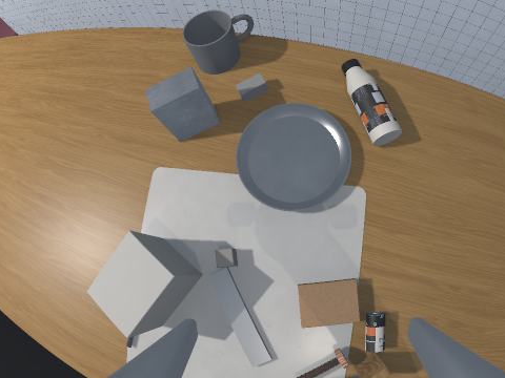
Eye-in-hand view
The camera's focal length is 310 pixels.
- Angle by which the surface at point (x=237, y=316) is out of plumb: 90 deg
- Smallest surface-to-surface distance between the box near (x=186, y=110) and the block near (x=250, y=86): 0.044 m
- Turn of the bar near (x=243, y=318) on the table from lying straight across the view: 66 deg
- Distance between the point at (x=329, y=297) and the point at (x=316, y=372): 0.102 m
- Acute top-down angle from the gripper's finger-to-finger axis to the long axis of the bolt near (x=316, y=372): 30 deg
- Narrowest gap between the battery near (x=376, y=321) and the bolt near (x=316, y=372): 0.027 m
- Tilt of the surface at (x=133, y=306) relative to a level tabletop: 0 deg
